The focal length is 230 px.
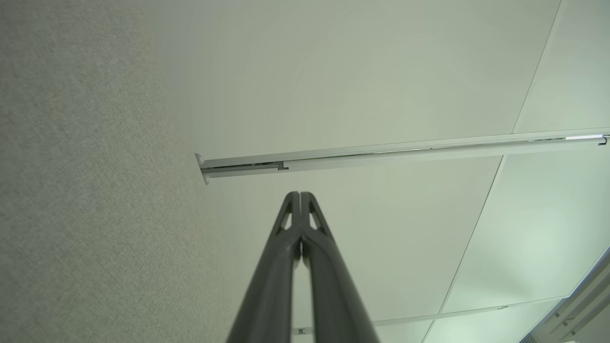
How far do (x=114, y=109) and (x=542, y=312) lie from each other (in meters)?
2.15

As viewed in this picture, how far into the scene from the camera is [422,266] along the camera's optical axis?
1058 millimetres

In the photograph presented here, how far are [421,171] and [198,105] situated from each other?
0.75 metres

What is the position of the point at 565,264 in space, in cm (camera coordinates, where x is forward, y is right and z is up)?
(117.6, 140.1, -44.6)

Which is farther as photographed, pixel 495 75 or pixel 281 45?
pixel 495 75

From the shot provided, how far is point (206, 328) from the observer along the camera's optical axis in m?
0.33

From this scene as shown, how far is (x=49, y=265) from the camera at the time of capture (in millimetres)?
135

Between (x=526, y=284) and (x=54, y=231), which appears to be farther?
(x=526, y=284)

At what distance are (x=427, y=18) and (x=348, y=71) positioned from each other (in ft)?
0.77

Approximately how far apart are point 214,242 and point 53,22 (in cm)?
34.0

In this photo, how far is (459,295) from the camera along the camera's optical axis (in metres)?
1.21

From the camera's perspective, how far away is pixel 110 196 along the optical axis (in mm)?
189

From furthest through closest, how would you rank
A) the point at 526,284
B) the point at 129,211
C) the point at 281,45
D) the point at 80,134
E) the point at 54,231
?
the point at 526,284, the point at 281,45, the point at 129,211, the point at 80,134, the point at 54,231

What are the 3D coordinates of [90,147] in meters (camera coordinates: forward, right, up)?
(0.175, -0.166, 0.026)

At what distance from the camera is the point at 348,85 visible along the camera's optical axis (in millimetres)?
654

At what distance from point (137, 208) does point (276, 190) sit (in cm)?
59.4

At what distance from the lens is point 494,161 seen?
816 mm

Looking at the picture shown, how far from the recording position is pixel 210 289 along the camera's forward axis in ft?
1.19

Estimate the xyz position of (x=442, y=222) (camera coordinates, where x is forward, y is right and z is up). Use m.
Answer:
(0.936, 0.558, -0.166)

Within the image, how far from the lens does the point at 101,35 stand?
7.88 inches

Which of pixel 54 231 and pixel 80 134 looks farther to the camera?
pixel 80 134

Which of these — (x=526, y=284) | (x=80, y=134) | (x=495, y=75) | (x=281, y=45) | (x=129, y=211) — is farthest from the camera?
(x=526, y=284)

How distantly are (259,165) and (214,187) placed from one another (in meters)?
0.18
